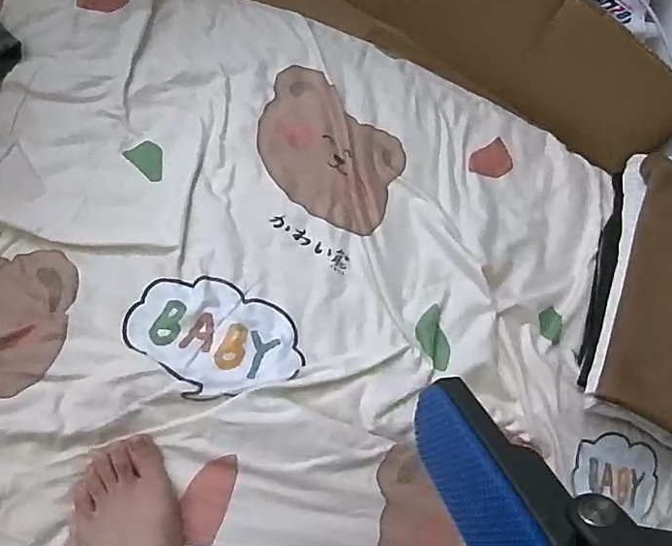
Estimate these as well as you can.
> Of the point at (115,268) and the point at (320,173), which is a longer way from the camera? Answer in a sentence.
In terms of distance to the camera, between the point at (115,268) and the point at (320,173) the larger belongs to the point at (320,173).
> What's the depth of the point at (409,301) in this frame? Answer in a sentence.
Relative to the camera, the point at (409,301) sits at a depth of 66.4 centimeters.
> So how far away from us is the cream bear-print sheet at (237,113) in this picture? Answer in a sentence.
The distance from the camera to the cream bear-print sheet at (237,113) is 68.8 centimeters.
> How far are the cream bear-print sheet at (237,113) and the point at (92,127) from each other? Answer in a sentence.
The Euclidean distance from the cream bear-print sheet at (237,113) to the point at (92,127) measures 17.5 centimeters.
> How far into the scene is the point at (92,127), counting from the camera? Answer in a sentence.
The range from the camera to the point at (92,127) is 62.1 centimeters.
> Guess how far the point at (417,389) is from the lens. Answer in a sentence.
As far as I can tell, the point at (417,389) is 62.4 centimeters from the camera.
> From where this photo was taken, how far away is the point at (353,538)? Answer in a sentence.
The point at (353,538) sits 56.1 centimeters from the camera.
